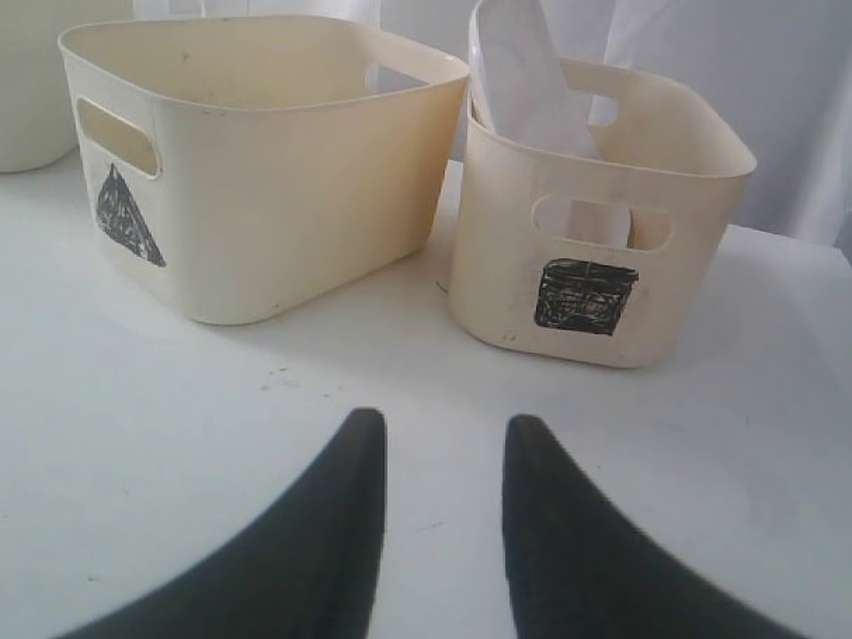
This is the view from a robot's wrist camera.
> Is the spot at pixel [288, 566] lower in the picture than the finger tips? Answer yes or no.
Yes.
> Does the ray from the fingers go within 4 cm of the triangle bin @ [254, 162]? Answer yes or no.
No.
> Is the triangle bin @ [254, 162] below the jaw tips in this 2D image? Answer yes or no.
No.
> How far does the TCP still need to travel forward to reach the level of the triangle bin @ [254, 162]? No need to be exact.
I'd say 27 cm.
